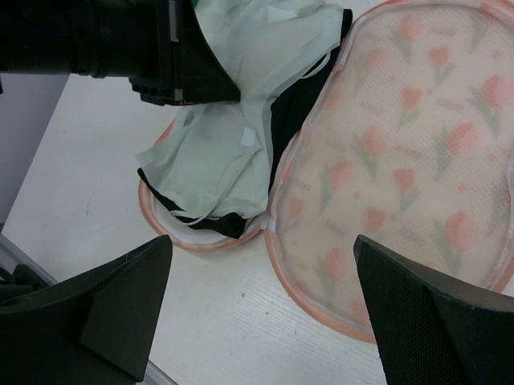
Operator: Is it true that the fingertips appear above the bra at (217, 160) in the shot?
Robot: No
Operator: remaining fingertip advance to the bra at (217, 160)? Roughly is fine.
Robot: 0.16 m
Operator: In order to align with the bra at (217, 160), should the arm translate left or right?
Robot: Left
